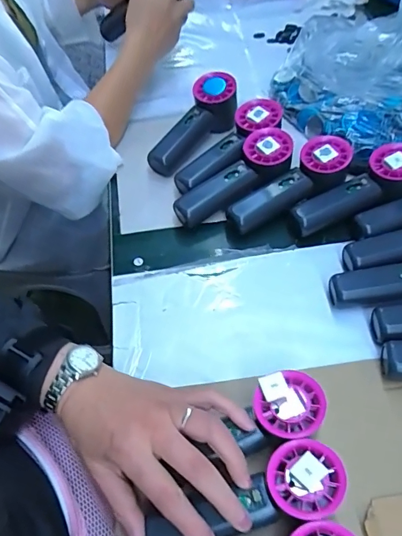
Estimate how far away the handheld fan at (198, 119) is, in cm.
54.8
